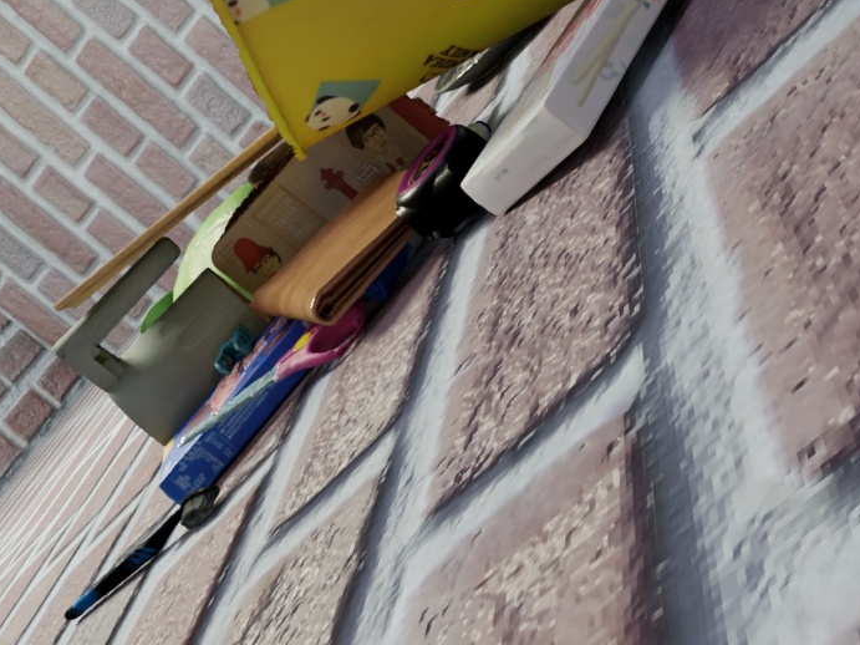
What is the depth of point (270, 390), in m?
0.68
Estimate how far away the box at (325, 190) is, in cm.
77.7
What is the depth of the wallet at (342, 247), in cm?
64.8
